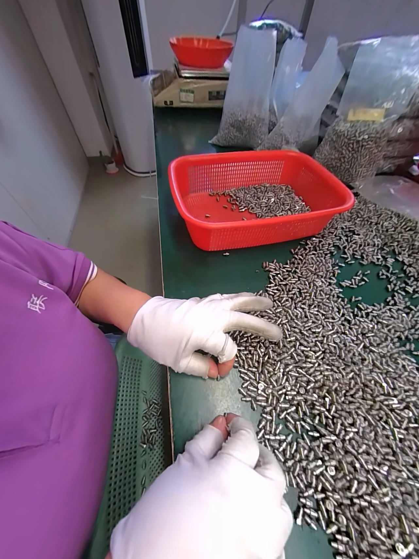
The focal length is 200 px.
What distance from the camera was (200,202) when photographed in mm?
421

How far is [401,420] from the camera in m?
0.202

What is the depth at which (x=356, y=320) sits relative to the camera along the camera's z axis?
0.268 meters

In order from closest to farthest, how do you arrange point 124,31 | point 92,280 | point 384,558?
point 384,558 < point 92,280 < point 124,31

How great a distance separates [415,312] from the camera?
28.0cm

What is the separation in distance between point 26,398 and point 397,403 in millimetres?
347

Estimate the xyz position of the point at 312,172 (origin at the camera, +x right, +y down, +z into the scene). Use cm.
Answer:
(20.7, -21.4, 39.6)

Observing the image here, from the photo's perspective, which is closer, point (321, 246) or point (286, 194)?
point (321, 246)

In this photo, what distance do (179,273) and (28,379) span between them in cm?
20.6

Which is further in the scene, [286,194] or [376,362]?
[286,194]

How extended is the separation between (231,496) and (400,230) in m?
0.477

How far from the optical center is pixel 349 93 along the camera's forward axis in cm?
41.2

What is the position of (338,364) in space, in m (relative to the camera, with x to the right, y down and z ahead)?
(0.146, 0.095, 0.223)

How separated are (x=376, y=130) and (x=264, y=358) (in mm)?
475

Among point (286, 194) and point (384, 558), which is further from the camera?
point (286, 194)

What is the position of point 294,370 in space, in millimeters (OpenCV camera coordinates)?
(94, 101, 219)

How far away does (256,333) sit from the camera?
0.210m

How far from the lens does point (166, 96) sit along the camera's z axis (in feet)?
2.401

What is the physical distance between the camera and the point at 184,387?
0.715 feet

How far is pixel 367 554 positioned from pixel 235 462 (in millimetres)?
129

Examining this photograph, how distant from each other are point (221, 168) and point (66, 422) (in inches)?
17.59

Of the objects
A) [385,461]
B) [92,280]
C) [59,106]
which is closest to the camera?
[385,461]

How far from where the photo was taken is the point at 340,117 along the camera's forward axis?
424mm
